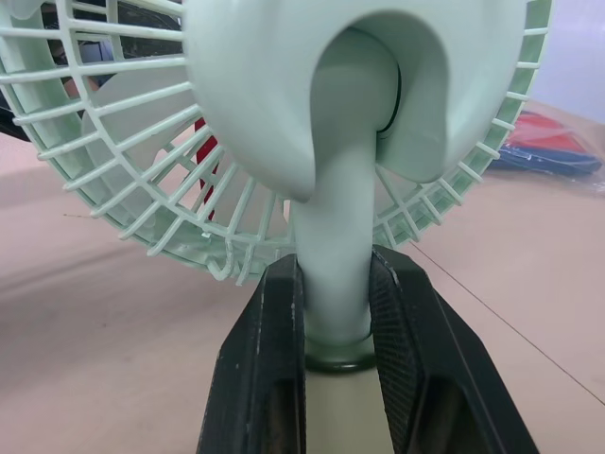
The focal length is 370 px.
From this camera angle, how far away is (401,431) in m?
0.07

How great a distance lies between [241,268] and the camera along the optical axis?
10.4 centimetres

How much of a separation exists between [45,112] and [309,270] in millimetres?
67

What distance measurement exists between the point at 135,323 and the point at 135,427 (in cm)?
6.8

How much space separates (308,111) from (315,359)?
0.200 feet

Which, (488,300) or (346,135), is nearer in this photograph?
(346,135)

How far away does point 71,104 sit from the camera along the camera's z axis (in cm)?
7.9

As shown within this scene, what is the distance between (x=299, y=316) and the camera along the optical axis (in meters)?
0.07

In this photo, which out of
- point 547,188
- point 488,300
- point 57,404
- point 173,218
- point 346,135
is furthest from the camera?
point 547,188

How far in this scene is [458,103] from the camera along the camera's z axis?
5.9 cm

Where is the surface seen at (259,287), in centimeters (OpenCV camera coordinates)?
(-0.9, 1.2, 7.5)

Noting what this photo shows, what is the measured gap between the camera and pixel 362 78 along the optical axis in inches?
2.57

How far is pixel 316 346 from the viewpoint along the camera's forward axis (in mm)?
93

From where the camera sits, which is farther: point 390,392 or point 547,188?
point 547,188

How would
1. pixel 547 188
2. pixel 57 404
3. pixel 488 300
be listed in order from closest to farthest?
pixel 57 404, pixel 488 300, pixel 547 188

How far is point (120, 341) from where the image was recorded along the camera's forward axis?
0.727 feet

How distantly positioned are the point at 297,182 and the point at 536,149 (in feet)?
1.24

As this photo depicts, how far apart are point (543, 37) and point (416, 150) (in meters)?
0.06

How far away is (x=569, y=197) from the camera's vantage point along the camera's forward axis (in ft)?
1.12

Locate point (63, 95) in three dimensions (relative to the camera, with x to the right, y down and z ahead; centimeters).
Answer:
(-5.3, -2.9, 8.1)

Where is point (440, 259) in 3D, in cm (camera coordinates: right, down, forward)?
(10.2, 2.4, 27.9)

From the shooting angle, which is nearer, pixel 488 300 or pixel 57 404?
pixel 57 404
